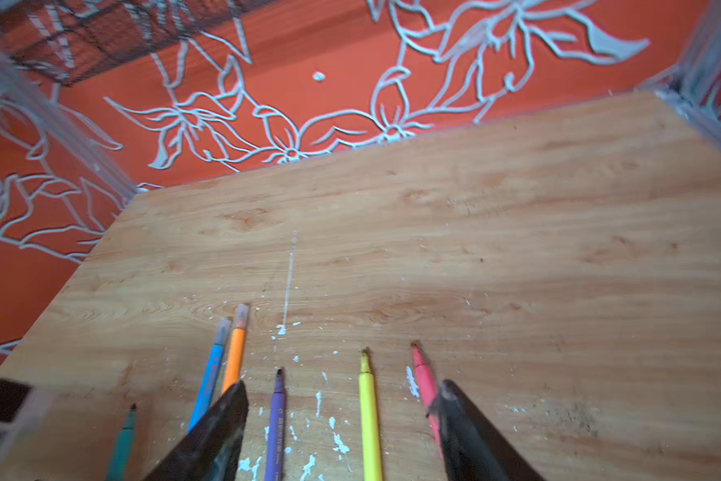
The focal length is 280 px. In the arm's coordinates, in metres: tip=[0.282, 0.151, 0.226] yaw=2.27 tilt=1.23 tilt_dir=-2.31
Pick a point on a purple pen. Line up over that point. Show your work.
Purple pen: at (274, 468)
Going straight down, the gripper lands at: (419, 462)
Offset right in the picture ~ -0.135 m
Offset up in the picture ~ -0.001 m
Picture right, in the arm's axes = (cos(yaw), sin(yaw)) = (cos(2.27), sin(2.27)) = (-0.644, 0.765)
Picture up, in the arm's axes = (-sin(yaw), cos(yaw)) = (-0.765, -0.644)
Move = offset right * picture right + offset up * picture up = -0.135 * (-0.644, 0.765) + (-0.001) * (-0.765, -0.644) = (0.088, -0.103) m
Target = tip + move = (0.282, 0.151) + (0.088, -0.103) = (0.370, 0.048) m
Length of the move = sqrt(0.088**2 + (-0.103)**2) = 0.135 m
Lined up before moving (within 0.02 m)? 0.135 >= 0.02, so no
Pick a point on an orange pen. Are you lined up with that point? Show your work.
Orange pen: at (241, 320)
Going straight down, the gripper lands at: (419, 462)
Offset right in the picture ~ -0.213 m
Offset up in the picture ~ 0.153 m
Picture right, in the arm's axes = (cos(yaw), sin(yaw)) = (cos(2.27), sin(2.27)) = (-0.644, 0.765)
Picture up, in the arm's axes = (-sin(yaw), cos(yaw)) = (-0.765, -0.644)
Move = offset right * picture right + offset up * picture up = -0.213 * (-0.644, 0.765) + 0.153 * (-0.765, -0.644) = (0.020, -0.261) m
Target = tip + move = (0.282, 0.151) + (0.020, -0.261) = (0.302, -0.110) m
Length of the move = sqrt(0.020**2 + (-0.261)**2) = 0.262 m
Lined up (within 0.02 m)? 0.262 >= 0.02, so no
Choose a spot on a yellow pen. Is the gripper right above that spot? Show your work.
Yellow pen: at (371, 454)
Going straight down, the gripper lands at: (419, 462)
Offset right in the picture ~ -0.040 m
Offset up in the picture ~ 0.005 m
Picture right, in the arm's axes = (cos(yaw), sin(yaw)) = (cos(2.27), sin(2.27)) = (-0.644, 0.765)
Picture up, in the arm's axes = (-sin(yaw), cos(yaw)) = (-0.765, -0.644)
Move = offset right * picture right + offset up * picture up = -0.040 * (-0.644, 0.765) + 0.005 * (-0.765, -0.644) = (0.022, -0.034) m
Target = tip + move = (0.282, 0.151) + (0.022, -0.034) = (0.304, 0.117) m
Length of the move = sqrt(0.022**2 + (-0.034)**2) = 0.040 m
Lined up (within 0.02 m)? 0.040 >= 0.02, so no
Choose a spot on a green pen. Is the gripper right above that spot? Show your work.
Green pen: at (123, 444)
Going straight down, the gripper lands at: (419, 462)
Offset right in the picture ~ -0.349 m
Offset up in the picture ~ 0.026 m
Picture right, in the arm's axes = (cos(yaw), sin(yaw)) = (cos(2.27), sin(2.27)) = (-0.644, 0.765)
Picture up, in the arm's axes = (-sin(yaw), cos(yaw)) = (-0.765, -0.644)
Move = offset right * picture right + offset up * picture up = -0.349 * (-0.644, 0.765) + 0.026 * (-0.765, -0.644) = (0.205, -0.284) m
Target = tip + move = (0.282, 0.151) + (0.205, -0.284) = (0.487, -0.133) m
Length of the move = sqrt(0.205**2 + (-0.284)**2) = 0.350 m
Lined up (within 0.02 m)? 0.350 >= 0.02, so no
